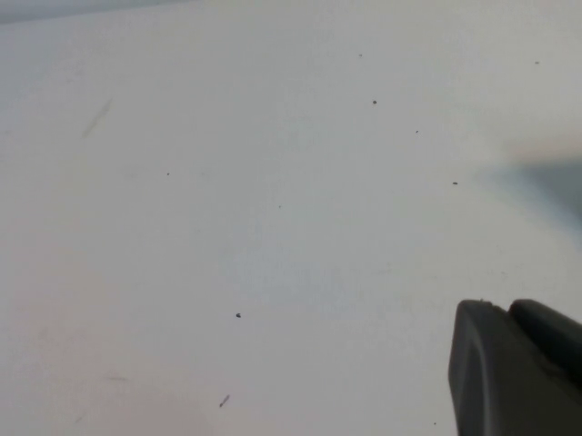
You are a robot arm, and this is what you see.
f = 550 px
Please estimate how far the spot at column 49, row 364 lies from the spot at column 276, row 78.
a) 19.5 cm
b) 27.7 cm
b

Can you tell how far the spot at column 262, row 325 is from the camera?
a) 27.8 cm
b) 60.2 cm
a

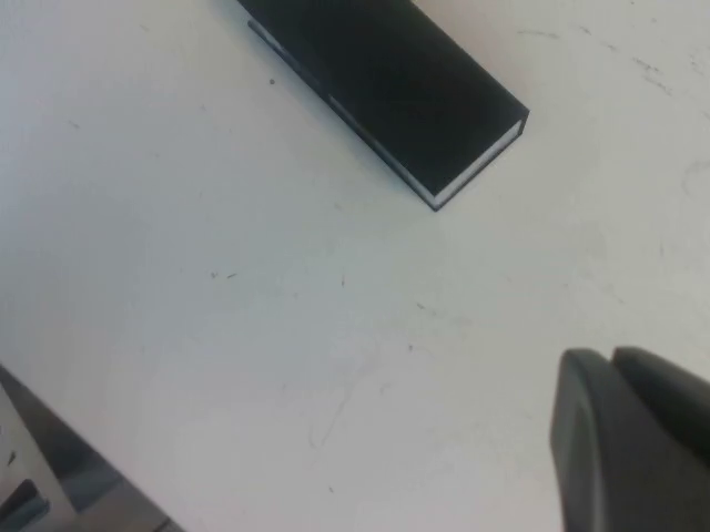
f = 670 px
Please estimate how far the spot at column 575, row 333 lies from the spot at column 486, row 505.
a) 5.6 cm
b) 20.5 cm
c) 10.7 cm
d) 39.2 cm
c

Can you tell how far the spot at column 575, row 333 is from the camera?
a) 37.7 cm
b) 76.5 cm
a

